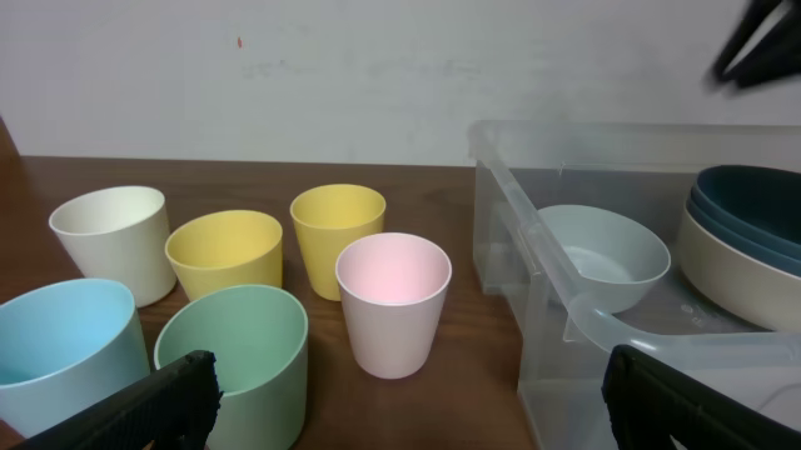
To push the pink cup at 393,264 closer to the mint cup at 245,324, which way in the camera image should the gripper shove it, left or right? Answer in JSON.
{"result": "left"}

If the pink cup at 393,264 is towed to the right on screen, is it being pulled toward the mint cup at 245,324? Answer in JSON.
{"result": "no"}

